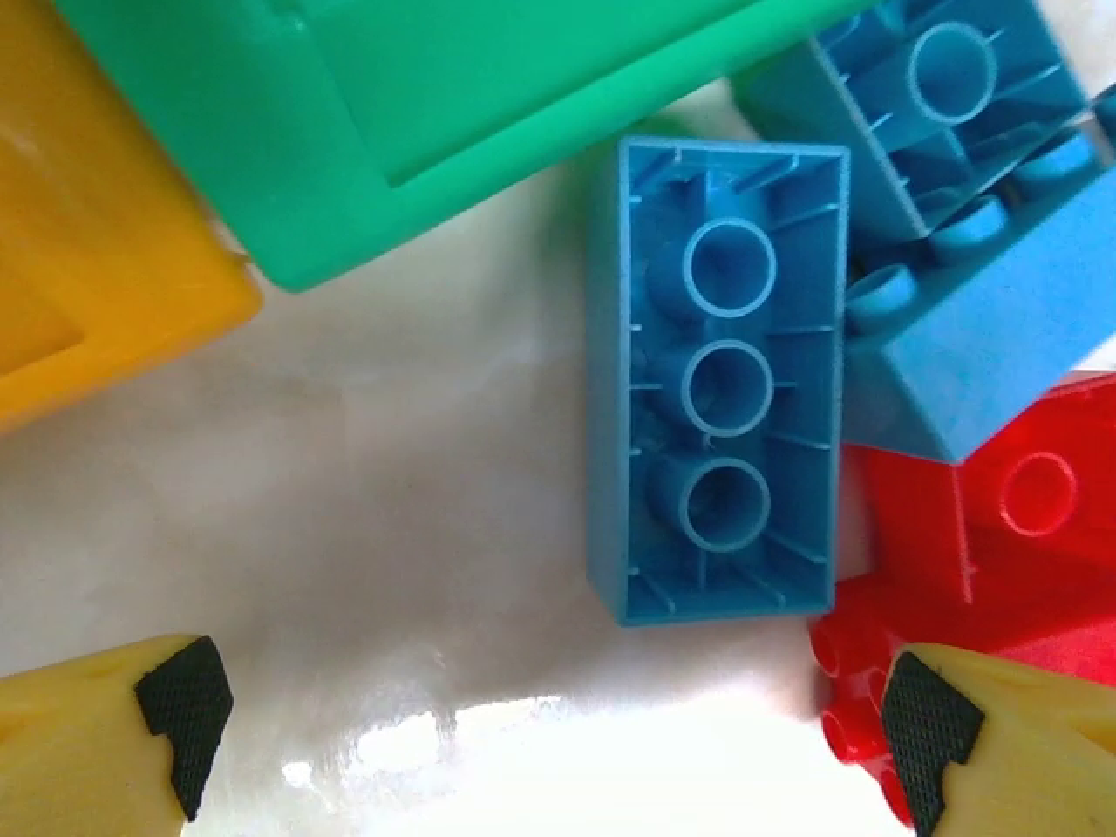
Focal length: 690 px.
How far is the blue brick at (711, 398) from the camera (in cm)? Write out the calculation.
True size ≈ 6.3 cm
Edge pixels: (703, 617), (722, 143)
Size in pixels = √((722 − 703)² + (617 − 143)²) = 474 px
Depth = focal length × true size ÷ size in pixels = 690 × 6.3 ÷ 474 = 9.2 cm
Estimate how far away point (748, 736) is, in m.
0.123
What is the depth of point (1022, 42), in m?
0.095
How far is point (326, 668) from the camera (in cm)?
10.9
